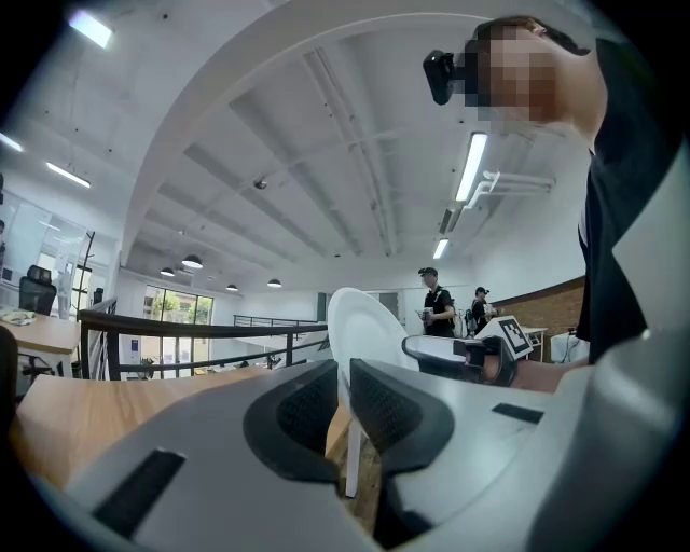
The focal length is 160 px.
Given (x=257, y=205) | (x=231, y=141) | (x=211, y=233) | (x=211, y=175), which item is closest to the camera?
(x=231, y=141)

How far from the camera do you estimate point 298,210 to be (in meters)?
4.207

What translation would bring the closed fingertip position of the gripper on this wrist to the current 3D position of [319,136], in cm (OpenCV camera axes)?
(-38.8, -230.9, 200.1)

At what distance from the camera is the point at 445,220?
2.881 metres

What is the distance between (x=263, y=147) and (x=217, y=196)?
2252 mm

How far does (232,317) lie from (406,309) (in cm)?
891.0

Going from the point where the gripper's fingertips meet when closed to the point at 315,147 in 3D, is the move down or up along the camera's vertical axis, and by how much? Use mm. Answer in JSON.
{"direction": "up", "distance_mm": 2267}

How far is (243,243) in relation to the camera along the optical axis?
18.201ft

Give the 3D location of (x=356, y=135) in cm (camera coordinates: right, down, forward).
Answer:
(17.6, -197.9, 184.1)

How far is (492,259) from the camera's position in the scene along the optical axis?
382.4cm

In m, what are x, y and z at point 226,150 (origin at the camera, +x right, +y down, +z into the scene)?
(-2.177, -2.392, 2.207)

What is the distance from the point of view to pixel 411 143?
2.031 metres

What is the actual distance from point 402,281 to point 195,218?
7396 millimetres

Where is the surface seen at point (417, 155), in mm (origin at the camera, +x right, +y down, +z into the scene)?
(1237, -2048, 2228)

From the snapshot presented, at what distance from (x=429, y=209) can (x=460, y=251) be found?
8.121 ft

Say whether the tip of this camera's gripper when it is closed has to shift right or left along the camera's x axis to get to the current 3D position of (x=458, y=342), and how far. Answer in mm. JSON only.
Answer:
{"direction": "right", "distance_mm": 142}

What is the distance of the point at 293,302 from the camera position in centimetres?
754.9

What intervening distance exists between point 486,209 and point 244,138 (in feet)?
14.652

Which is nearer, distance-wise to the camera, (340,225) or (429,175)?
(429,175)

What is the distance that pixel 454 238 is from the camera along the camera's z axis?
3.610 meters

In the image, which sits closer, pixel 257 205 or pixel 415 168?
pixel 415 168

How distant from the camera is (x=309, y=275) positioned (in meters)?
7.427

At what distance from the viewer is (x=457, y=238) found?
11.708 ft

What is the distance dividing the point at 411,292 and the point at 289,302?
547.7 cm

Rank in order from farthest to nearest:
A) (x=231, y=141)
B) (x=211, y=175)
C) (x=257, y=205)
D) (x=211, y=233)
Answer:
(x=211, y=233) → (x=257, y=205) → (x=211, y=175) → (x=231, y=141)

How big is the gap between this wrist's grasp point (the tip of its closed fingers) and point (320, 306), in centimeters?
747.1

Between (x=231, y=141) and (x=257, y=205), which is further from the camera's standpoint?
(x=257, y=205)
